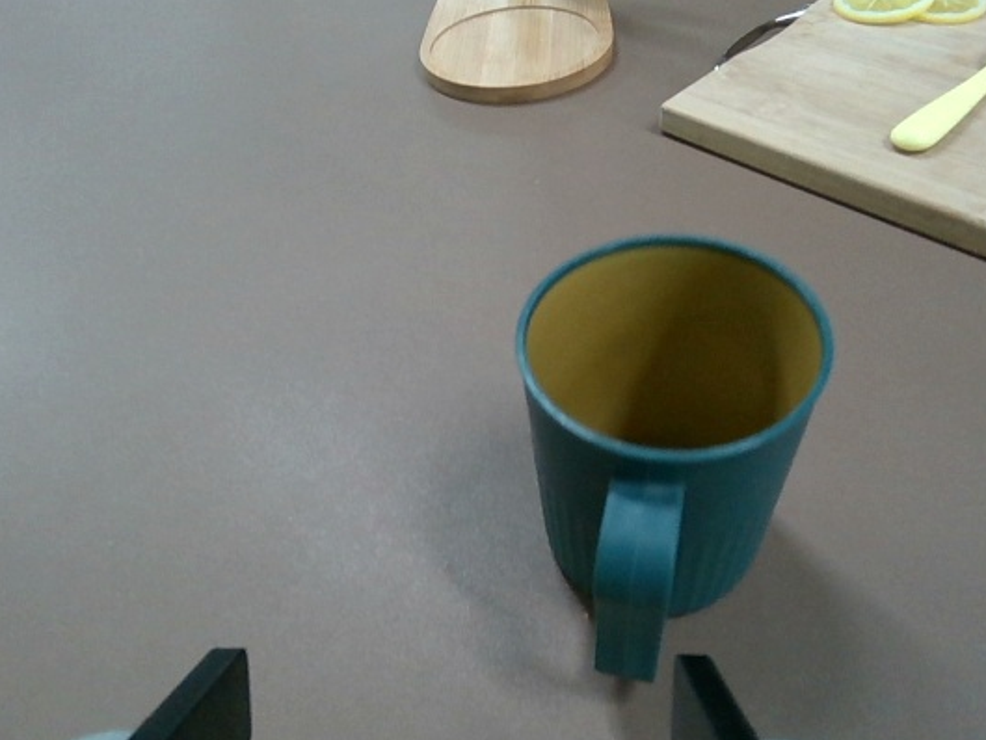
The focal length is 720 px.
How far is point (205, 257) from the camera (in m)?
0.396
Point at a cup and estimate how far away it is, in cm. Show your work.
Position in the image: (674, 352)
Edges: (576, 589), (717, 240)
Size in pixels = √((717 - 576)² + (589 - 240)²) = 376 px
Real size ≈ 11.9 cm
Distance = focal length · real size / size in pixels = 720 · 11.9 / 376 = 22.8 cm
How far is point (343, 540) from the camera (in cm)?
27.3
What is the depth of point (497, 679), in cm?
23.4
